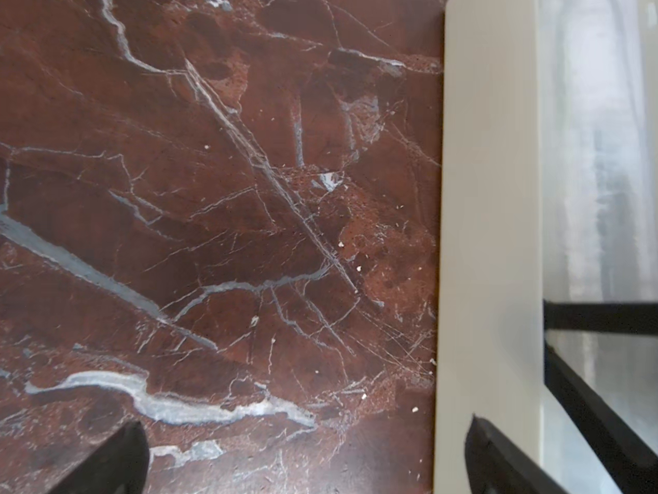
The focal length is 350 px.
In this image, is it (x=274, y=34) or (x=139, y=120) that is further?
(x=274, y=34)

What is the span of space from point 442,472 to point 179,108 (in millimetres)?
219

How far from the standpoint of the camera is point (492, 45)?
0.597ft

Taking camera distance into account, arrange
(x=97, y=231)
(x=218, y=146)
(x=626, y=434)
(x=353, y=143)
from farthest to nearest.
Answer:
(x=353, y=143)
(x=218, y=146)
(x=97, y=231)
(x=626, y=434)

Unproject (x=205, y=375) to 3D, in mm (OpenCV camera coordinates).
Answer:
(-58, 56, 161)

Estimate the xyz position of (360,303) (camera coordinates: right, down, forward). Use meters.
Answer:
(0.016, 0.028, 0.189)

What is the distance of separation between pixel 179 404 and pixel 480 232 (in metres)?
0.162

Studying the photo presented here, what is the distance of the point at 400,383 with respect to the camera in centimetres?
19.2

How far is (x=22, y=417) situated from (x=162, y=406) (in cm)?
5.4

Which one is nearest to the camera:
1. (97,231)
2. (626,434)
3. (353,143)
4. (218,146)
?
(626,434)

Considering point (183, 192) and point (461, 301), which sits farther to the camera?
point (461, 301)

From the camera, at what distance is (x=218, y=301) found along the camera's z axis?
0.542 feet

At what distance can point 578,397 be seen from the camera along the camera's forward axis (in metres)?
0.131

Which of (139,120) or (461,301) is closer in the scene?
(139,120)

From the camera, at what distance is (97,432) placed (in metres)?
0.144

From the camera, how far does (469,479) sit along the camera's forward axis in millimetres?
97

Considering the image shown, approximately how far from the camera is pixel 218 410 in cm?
16.1

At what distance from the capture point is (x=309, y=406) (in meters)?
0.175

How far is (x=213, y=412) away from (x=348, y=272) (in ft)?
0.301

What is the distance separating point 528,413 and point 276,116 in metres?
0.170

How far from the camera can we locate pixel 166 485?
151mm

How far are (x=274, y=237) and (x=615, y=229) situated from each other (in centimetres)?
17.2

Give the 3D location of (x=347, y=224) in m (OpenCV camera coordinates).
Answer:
(0.009, -0.012, 0.191)
